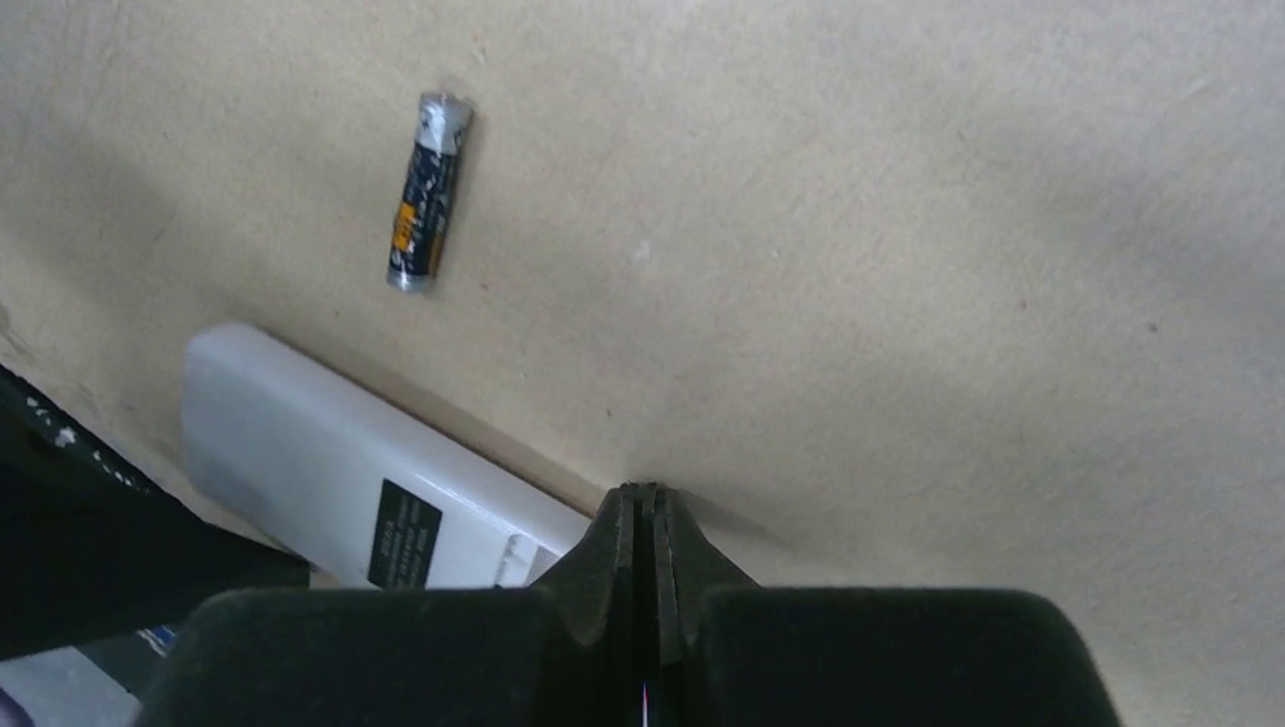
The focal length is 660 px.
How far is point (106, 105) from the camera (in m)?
0.166
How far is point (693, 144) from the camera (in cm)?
12.2
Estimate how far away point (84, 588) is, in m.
0.162
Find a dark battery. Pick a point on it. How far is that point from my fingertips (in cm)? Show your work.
Where the fingertips would meet: pixel (646, 489), depth ≈ 14.8 cm
Dark battery: pixel (422, 220), depth ≈ 13.7 cm
Forward = object depth - fingertip depth = 13.7 - 14.8 = -1.1 cm
Right of the fingertips ≈ -4.7 cm
Down from the fingertips ≈ -5.8 cm
Total distance = √(forward² + right² + down²) = √((-1.1)² + (-4.7)² + (-5.8)²) = 7.5 cm
